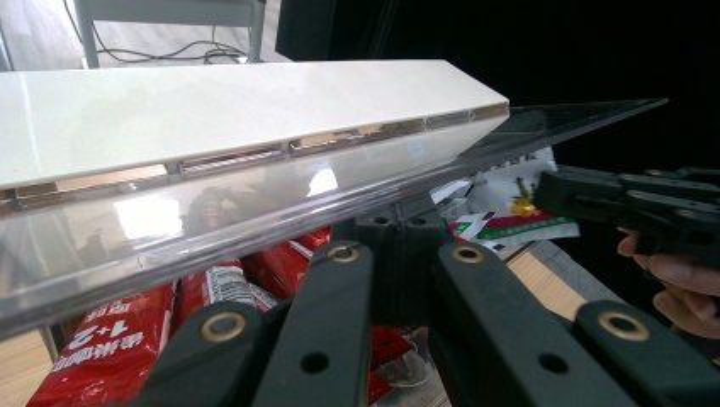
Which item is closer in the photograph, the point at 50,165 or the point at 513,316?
the point at 513,316

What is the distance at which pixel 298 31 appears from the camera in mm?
1933

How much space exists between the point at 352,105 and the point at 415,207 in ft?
0.35

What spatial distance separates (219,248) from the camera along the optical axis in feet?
0.24

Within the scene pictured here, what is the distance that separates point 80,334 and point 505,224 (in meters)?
0.21

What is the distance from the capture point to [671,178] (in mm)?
216

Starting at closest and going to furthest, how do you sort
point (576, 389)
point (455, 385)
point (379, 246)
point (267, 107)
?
point (576, 389)
point (455, 385)
point (379, 246)
point (267, 107)

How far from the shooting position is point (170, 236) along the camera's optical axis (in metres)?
0.08

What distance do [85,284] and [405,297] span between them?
6.4cm

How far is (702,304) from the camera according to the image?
0.20 m

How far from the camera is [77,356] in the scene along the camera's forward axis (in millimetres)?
85

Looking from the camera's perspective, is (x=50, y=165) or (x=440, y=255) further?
(x=50, y=165)

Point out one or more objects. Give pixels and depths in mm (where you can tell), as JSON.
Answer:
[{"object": "clear lid panel", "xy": [257, 204]}, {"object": "red stick packs", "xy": [109, 348], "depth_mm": 86}]

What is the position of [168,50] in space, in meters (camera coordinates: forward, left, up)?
(2.004, 1.047, 0.844)

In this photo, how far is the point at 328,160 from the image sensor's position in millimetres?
144

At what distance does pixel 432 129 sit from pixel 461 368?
16.7 cm

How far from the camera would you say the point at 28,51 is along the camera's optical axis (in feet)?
5.36

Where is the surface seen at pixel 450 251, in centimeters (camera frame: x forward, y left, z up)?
(7.8, -1.9, -1.0)
